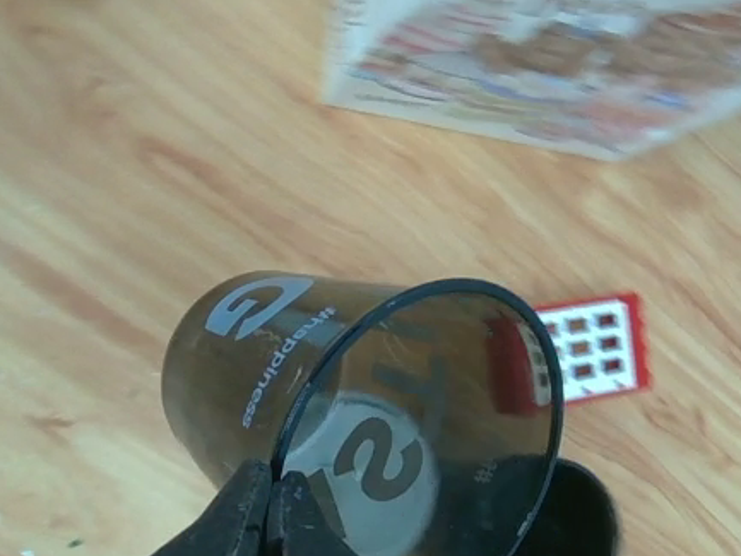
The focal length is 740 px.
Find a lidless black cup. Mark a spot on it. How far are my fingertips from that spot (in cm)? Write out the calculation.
Where the fingertips would meet: pixel (271, 478), depth ~ 14.9 cm
Lidless black cup: pixel (375, 385), depth ~ 20.4 cm
Ahead = object depth - fingertip depth = 20.4 - 14.9 = 5.5 cm
Right of the fingertips ~ 2.7 cm
Down from the fingertips ~ -1.9 cm
Total distance = sqrt(ahead**2 + right**2 + down**2) = sqrt(5.5**2 + 2.7**2 + (-1.9)**2) = 6.4 cm
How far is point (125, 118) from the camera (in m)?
0.406
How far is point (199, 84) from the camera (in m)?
0.417
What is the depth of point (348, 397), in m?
0.204
